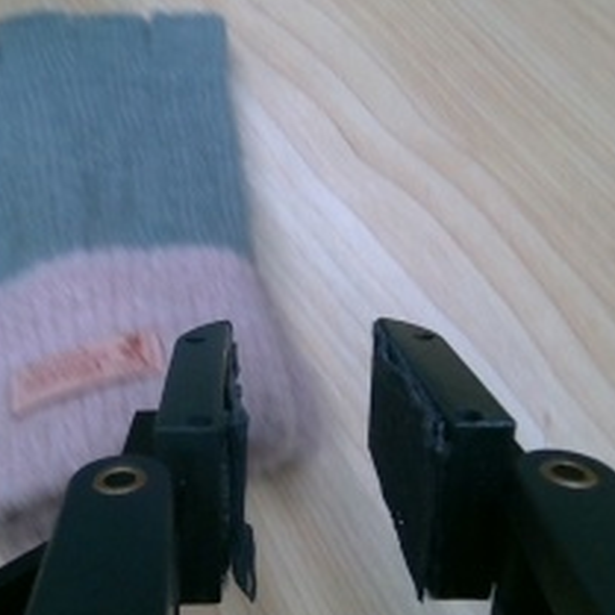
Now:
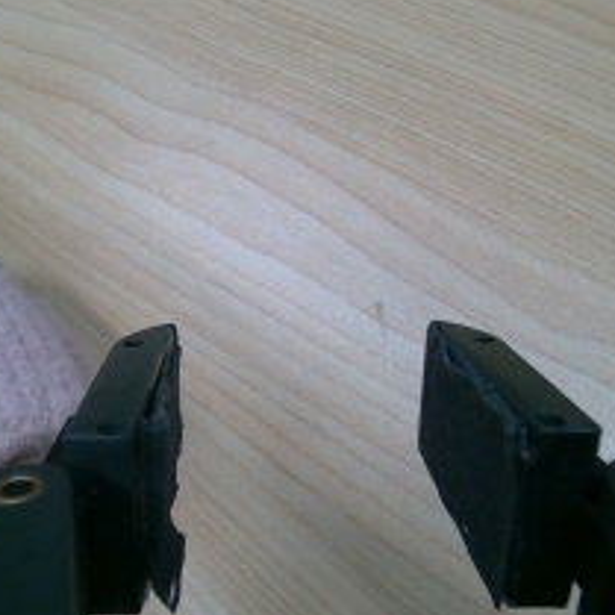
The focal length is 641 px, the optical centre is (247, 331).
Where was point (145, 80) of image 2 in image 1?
[378, 97]
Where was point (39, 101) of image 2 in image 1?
[268, 75]
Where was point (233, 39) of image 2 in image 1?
[473, 89]
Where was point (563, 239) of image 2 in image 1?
out of view
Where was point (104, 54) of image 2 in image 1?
[343, 51]
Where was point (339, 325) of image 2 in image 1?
hidden
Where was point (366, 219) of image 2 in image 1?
[555, 326]
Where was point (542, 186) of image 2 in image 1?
out of view
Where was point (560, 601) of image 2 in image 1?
on the gripper
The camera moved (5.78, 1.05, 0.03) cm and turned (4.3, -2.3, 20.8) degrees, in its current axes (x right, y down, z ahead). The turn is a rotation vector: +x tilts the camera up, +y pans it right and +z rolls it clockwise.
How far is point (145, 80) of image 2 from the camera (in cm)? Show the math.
Same point in image 1: (378, 97)
Lens distortion: small
With the camera's turn undone = (378, 97) rotated by (-4.3, 2.3, -20.8) degrees = (319, 113)
Shift in x = 319 - 145 = 174 px
Pixels from centre = 319 - 247 = 72 px
Depth = (focal length * move right - pixels from centre * move ahead) / shift = (641 * 5.78 - 72 * 0.03) / 174 = (3704.98 - 2.16) / 174 = 3702.82 / 174 = 21.3 cm
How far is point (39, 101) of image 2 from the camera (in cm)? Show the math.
Same point in image 1: (268, 75)
Lens distortion: small
With the camera's turn undone = (268, 75) rotated by (-4.3, 2.3, -20.8) degrees = (211, 133)
Shift in x = 211 - 39 = 172 px
Pixels from centre = 211 - 247 = -36 px
Depth = (focal length * move right - pixels from centre * move ahead) / shift = (641 * 5.78 - (-36) * 0.03) / 172 = (3704.98 - (-1.08)) / 172 = 3706.06 / 172 = 21.5 cm
